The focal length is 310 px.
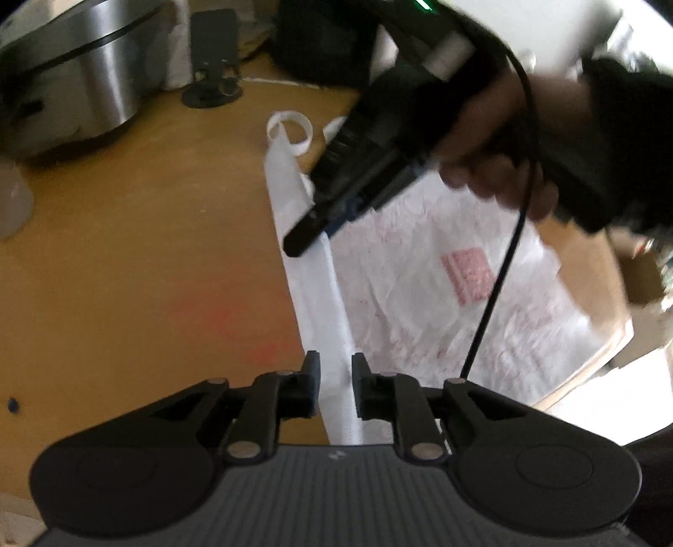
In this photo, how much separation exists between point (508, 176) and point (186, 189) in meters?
0.280

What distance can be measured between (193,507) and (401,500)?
0.037 m

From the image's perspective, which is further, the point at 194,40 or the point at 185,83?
the point at 185,83

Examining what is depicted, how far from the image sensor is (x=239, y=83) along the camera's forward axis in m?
0.390

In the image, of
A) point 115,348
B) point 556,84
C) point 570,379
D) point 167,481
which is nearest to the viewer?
point 167,481

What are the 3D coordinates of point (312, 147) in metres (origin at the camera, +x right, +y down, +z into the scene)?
(-0.026, -0.158, 0.340)

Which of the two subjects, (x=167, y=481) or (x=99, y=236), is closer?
(x=167, y=481)

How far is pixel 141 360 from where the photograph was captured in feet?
0.644

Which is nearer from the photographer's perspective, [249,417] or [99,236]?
[249,417]

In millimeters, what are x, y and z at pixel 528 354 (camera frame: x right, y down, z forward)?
(185, 68, 251)

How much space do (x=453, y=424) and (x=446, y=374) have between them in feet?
0.541

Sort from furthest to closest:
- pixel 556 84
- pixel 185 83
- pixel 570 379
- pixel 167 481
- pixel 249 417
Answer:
pixel 185 83
pixel 570 379
pixel 556 84
pixel 249 417
pixel 167 481

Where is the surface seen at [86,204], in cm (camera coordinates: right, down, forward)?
(-26.2, -8.3, 24.4)

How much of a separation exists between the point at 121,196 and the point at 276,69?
1.117 feet

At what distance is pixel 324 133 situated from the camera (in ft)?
1.137

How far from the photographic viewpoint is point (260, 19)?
1.330 feet

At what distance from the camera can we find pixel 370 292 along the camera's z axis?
0.251m

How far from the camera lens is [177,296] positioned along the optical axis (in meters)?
0.227

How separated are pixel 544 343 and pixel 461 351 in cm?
10.9

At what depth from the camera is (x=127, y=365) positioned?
0.191 m

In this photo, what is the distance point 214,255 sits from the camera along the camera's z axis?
252mm

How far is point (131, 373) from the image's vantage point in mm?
189

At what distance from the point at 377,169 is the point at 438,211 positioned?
0.197 meters
